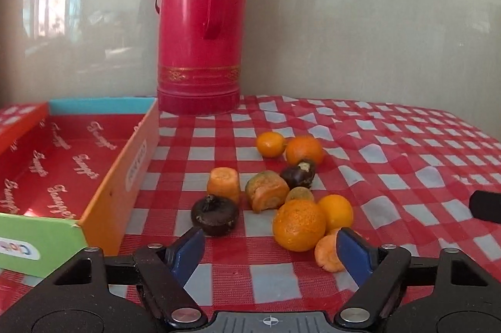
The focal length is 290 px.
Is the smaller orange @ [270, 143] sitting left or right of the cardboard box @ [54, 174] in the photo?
Right
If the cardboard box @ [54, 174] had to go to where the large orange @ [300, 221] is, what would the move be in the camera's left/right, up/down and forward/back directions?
258 mm to the right, 28 mm down, 55 mm back
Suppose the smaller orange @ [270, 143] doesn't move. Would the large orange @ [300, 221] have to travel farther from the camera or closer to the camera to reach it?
Farther
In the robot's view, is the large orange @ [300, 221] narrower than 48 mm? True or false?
True
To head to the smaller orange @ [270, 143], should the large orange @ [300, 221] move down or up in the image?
Up
